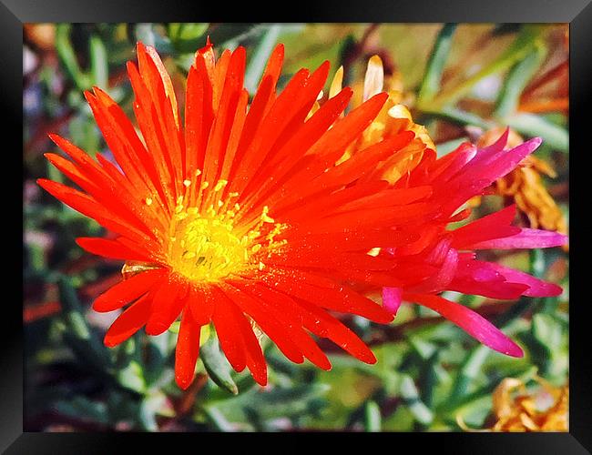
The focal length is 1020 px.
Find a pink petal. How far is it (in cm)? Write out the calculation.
Pixel: (469, 322)
Endpoints: (405, 292), (523, 354)
Span in the image = √((523 − 405)² + (354 − 292)²) = 133 px
True span ≈ 1.8 cm
Distance from the camera = focal length × true span / span in the image = 1020 × 1.8 / 133 = 13.8 cm
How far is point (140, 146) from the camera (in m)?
0.132
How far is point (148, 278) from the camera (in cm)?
13.0
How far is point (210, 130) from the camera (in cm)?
13.3
